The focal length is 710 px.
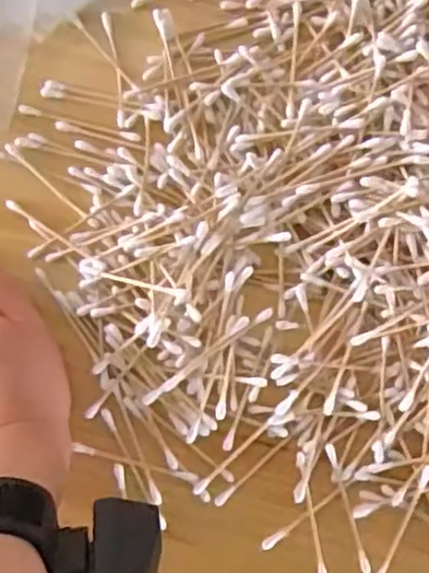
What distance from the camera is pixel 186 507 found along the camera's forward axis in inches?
15.60

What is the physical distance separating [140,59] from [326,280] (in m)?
0.17

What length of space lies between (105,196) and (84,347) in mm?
89

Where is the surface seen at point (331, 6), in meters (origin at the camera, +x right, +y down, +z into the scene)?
(0.069, -0.166, 0.426)

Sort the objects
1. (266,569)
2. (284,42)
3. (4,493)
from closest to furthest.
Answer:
(4,493)
(266,569)
(284,42)

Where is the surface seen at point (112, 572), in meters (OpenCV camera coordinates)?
(-0.042, 0.119, 0.296)

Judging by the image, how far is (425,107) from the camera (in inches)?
15.75

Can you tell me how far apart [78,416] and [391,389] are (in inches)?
6.99

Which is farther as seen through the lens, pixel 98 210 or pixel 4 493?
pixel 98 210

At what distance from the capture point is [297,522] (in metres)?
0.39

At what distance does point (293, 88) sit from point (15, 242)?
18.6 centimetres

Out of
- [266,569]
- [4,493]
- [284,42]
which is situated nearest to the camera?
[4,493]

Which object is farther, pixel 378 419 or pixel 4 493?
pixel 378 419

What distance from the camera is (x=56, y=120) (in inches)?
16.97

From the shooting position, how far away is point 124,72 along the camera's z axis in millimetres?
433

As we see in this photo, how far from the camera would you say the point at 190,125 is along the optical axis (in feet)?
1.38

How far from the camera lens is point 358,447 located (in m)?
0.40

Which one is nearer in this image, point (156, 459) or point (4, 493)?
point (4, 493)

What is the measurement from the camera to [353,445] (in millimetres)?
401

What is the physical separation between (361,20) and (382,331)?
0.18 metres

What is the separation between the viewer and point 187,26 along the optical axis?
0.44 m

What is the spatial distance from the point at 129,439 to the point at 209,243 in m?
0.12

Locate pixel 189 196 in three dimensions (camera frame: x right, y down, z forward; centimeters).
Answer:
(-1.4, -5.1, 40.9)
